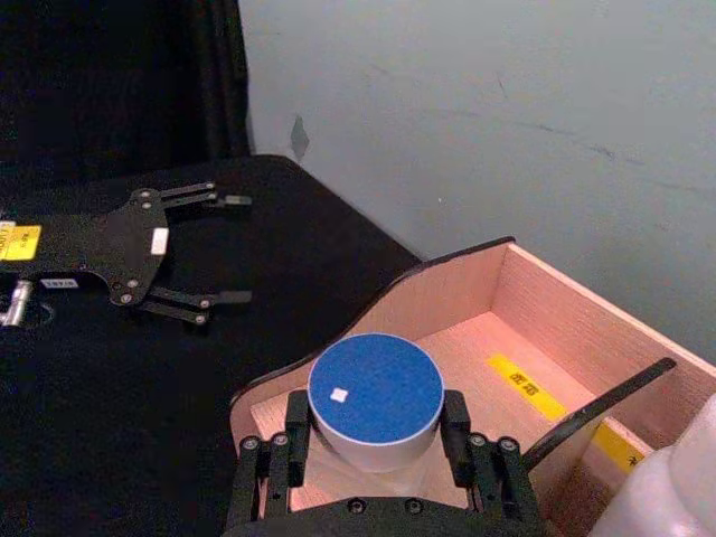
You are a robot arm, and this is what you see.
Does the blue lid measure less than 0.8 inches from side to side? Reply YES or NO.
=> NO
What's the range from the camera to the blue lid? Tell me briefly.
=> Depth: 6.0 inches.
